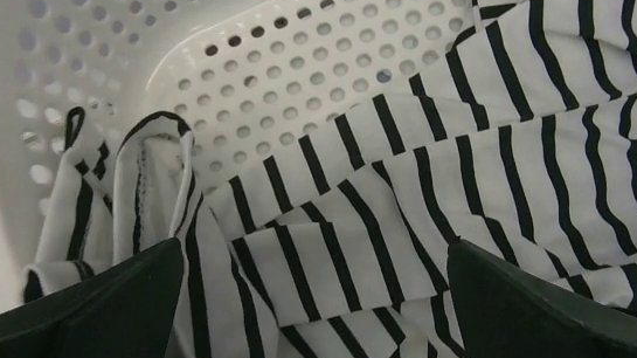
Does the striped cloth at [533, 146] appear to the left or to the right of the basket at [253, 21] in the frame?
right

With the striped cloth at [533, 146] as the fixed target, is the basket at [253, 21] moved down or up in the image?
down

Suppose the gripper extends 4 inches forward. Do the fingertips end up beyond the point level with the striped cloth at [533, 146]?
yes

